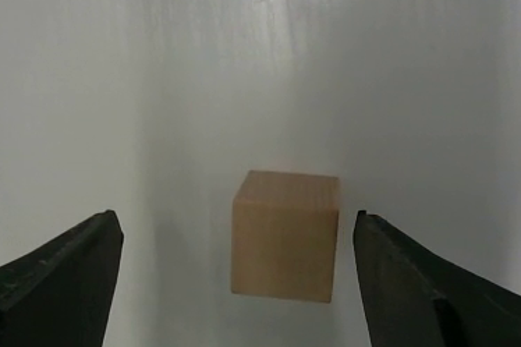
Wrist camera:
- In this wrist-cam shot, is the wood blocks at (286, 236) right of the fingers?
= Yes
